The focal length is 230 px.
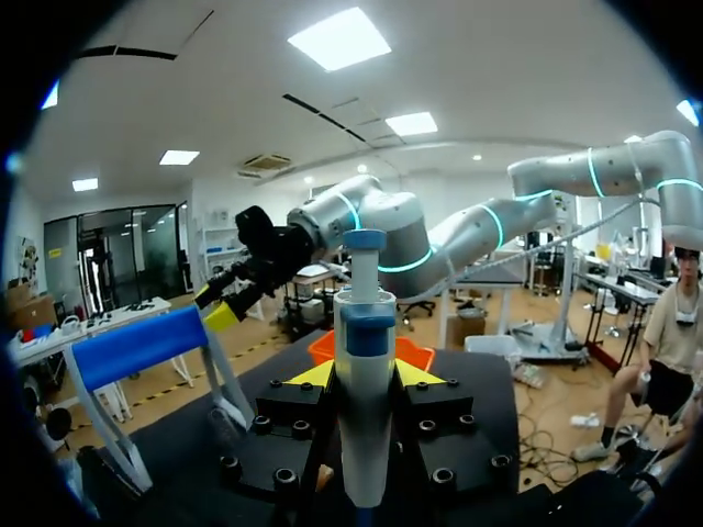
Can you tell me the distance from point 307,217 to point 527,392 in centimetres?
183.2

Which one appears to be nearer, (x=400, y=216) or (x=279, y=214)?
(x=400, y=216)

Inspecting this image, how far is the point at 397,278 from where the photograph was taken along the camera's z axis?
0.359m

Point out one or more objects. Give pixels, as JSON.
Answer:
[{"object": "upright pipette", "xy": [365, 363]}]

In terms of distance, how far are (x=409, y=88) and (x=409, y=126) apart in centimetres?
87.3

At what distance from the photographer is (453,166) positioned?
426.5 centimetres

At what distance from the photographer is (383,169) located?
4.673m

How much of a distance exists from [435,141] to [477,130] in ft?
2.421

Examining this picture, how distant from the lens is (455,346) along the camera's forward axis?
2.070 m

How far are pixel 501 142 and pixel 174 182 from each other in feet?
20.164

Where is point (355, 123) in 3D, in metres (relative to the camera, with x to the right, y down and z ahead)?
(-0.097, -1.997, 2.612)

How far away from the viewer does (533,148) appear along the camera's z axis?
255.1 centimetres

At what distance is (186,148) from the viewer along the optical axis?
2.255m

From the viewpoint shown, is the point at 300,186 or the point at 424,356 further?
the point at 300,186

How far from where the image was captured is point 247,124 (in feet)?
7.158

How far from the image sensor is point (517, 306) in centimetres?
301.8

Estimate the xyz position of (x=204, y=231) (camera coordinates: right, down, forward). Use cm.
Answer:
(-299.7, -83.1, 364.6)

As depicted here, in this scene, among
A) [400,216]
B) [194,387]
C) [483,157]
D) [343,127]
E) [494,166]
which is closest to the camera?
[400,216]
